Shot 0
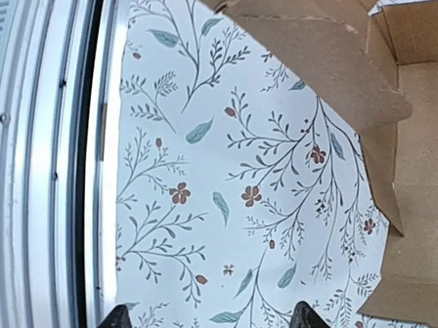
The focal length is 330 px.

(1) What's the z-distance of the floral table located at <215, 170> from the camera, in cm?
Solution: About 29.6 centimeters
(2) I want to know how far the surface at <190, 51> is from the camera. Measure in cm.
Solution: About 30.4 centimeters
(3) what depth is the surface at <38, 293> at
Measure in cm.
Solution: About 27.3 centimeters
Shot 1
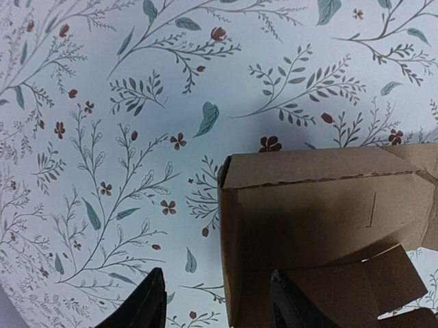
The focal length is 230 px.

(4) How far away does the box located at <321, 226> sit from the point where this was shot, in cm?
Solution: About 15.4 centimeters
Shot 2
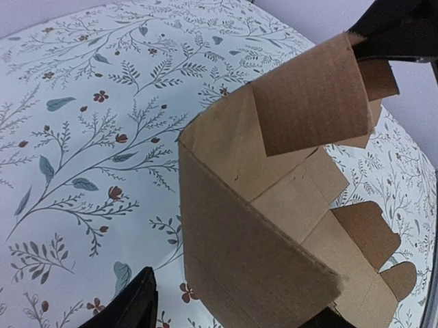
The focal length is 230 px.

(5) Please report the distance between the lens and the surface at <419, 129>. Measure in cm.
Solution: About 43.1 centimeters
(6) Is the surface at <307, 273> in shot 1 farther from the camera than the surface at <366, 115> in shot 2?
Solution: Yes
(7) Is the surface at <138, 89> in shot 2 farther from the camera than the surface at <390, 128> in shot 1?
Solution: Yes
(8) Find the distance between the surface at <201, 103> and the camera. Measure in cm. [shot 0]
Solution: About 30.0 centimeters
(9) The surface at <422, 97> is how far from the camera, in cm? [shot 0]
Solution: About 21.3 centimeters
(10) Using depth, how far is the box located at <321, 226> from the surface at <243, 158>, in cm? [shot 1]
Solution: About 8.1 centimeters
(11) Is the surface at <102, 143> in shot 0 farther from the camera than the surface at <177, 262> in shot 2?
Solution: Yes
